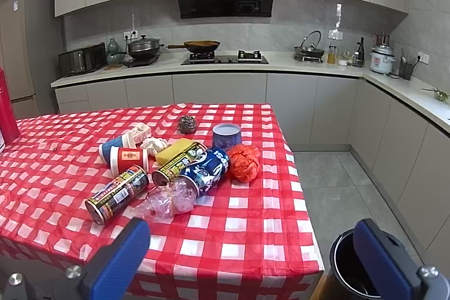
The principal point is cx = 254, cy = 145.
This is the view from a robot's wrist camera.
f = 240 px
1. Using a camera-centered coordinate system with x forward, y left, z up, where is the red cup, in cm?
(45.1, 24.4, -1.2)
